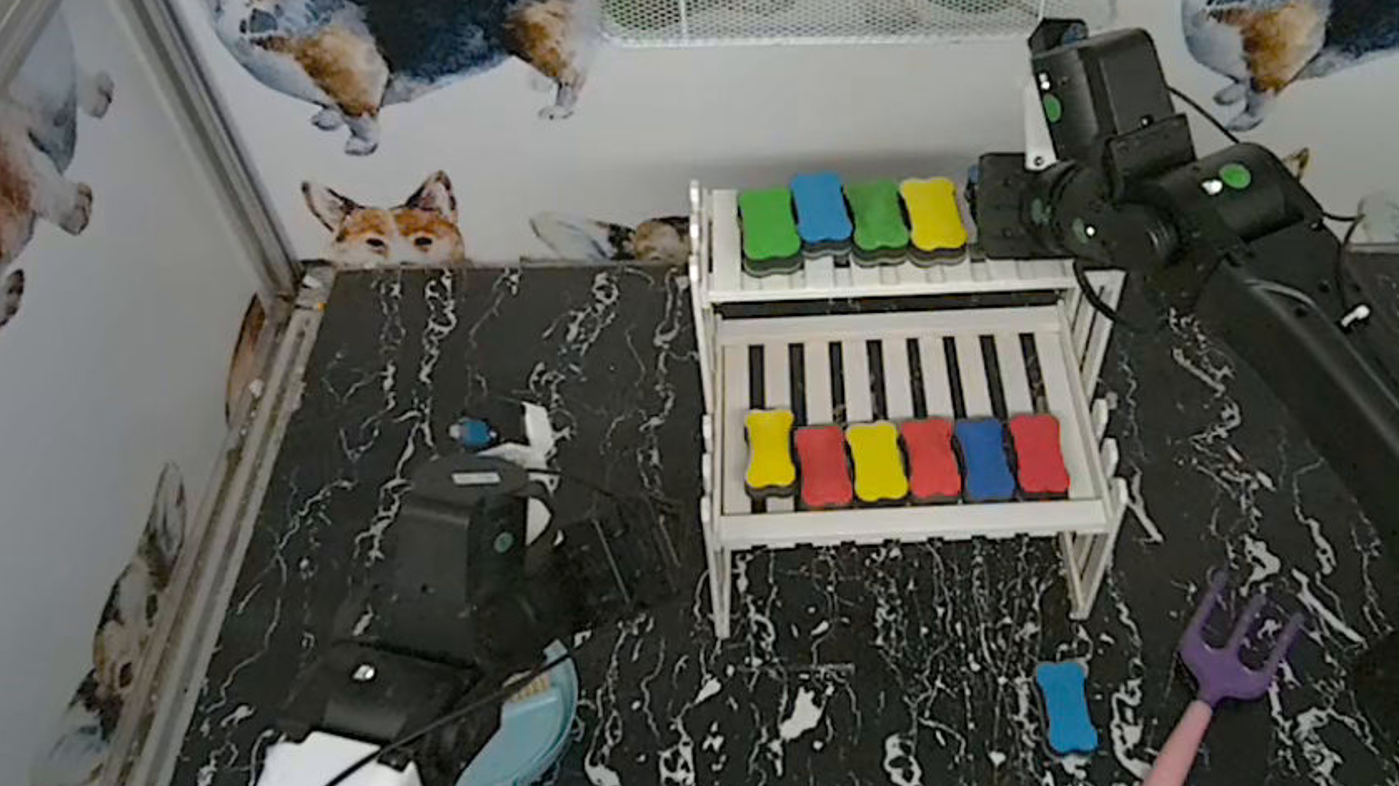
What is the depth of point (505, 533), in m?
0.62
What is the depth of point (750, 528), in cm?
87.7
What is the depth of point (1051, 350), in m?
1.00
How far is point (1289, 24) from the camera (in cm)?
109.4
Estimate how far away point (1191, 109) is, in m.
1.14
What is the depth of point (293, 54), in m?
1.09
